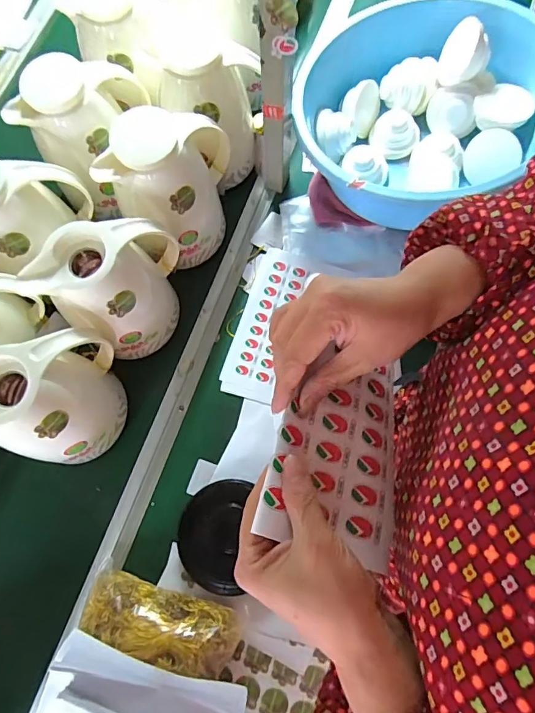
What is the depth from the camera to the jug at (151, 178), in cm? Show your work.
Opposite edges: (177, 112), (177, 269)
Physical span across the view: about 21.7 cm
Span in the image = 269 - 112 = 157 px
Focal length: about 440 px
Depth = focal length * physical span / span in the image = 440 * 21.7 / 157 = 60.8 cm
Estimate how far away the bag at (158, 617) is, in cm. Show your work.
Opposite edges: (87, 601), (234, 652)
Physical span across the view: about 18.5 cm
Span in the image = sqrt((234 - 87)^2 + (652 - 601)^2) = 156 px
Depth = focal length * physical span / span in the image = 440 * 18.5 / 156 = 52.2 cm
